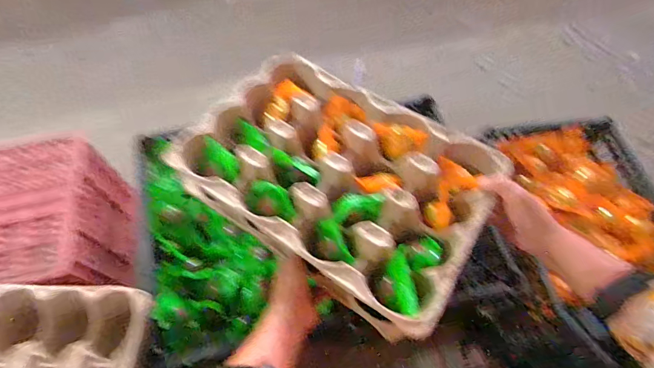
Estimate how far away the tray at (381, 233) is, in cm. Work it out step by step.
Edges: (175, 138), (435, 328)
Real size ≈ 44.4 cm
Size in pixels = √((435 - 175)² + (328 - 138)²) = 322 px
Focal length ≈ 360 px
Distance from the camera = focal length · real size / size in pixels = 360 · 44.4 / 322 = 49.6 cm
